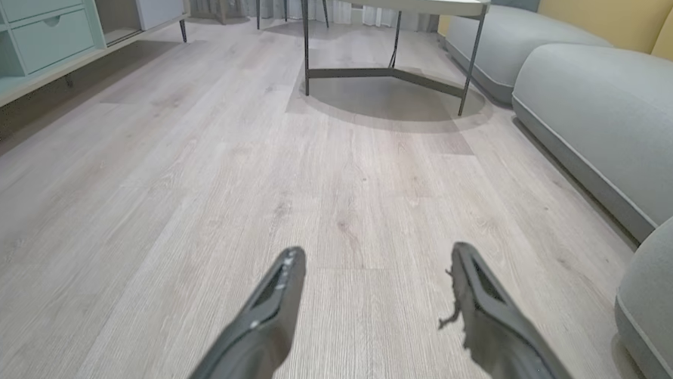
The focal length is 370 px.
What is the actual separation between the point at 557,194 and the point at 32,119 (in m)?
1.825

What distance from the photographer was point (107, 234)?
90.7 cm

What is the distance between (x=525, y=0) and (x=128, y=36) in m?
2.478

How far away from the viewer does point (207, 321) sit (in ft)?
2.308

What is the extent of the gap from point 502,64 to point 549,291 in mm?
1296

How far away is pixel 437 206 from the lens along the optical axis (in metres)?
1.023

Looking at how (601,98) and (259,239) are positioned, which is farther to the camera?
(601,98)

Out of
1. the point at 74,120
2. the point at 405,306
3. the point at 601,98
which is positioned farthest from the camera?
the point at 74,120

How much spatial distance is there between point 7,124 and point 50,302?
986 mm

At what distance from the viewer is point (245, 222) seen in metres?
0.952

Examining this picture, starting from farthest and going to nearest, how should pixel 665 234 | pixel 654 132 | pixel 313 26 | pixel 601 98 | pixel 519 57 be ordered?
pixel 313 26
pixel 519 57
pixel 601 98
pixel 654 132
pixel 665 234

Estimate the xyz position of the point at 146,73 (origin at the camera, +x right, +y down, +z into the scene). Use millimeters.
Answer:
(-899, -556, 1902)

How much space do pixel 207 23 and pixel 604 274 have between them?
3.074m

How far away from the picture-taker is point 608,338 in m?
0.635

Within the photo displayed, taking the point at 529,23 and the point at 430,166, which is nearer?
the point at 430,166

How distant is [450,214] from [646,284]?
1.689 ft

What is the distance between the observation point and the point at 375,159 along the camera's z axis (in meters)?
1.252

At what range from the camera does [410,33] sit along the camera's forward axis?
3119mm

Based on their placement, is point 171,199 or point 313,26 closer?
point 171,199

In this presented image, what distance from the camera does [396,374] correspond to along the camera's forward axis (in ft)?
1.962

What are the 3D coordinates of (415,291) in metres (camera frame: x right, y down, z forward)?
(0.165, 0.215, 0.753)

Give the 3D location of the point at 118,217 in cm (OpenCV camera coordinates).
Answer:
(-52.8, 6.9, 96.0)

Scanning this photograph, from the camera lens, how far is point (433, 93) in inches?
74.16
